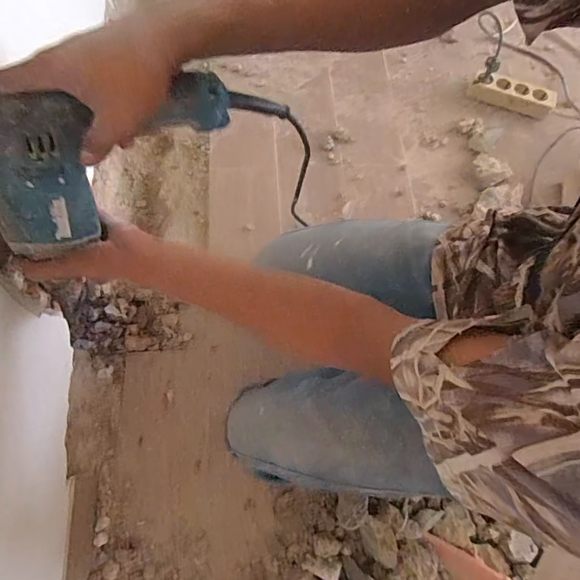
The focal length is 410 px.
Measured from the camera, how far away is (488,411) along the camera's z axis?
0.721ft

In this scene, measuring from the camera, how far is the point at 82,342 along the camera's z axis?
737mm

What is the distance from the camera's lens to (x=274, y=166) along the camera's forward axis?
902 millimetres

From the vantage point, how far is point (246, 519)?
25.90 inches

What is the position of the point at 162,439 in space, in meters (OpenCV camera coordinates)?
(-0.216, 0.253, 0.697)

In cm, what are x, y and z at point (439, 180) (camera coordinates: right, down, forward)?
(33.4, -24.5, 91.9)

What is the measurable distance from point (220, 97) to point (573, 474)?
0.353 metres

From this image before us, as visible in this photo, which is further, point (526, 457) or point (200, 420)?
point (200, 420)

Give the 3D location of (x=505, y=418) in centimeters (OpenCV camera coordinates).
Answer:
(11.0, 6.5, 21.0)

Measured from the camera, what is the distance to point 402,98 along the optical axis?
100.7 centimetres

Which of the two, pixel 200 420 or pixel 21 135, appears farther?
pixel 200 420

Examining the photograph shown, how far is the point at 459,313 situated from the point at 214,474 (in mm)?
470

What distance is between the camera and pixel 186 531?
648 millimetres

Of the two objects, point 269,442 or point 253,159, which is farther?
point 253,159

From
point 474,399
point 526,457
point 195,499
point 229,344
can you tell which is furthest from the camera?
point 229,344

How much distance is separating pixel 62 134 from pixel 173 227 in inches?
21.92

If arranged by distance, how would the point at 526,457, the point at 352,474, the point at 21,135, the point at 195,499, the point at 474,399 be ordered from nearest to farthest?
the point at 526,457, the point at 474,399, the point at 21,135, the point at 352,474, the point at 195,499

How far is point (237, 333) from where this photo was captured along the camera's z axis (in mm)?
763

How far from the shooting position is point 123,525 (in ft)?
2.120

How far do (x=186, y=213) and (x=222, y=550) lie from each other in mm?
619

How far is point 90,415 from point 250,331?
0.302 metres

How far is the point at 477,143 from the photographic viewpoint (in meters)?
0.962

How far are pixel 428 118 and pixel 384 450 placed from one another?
814 millimetres
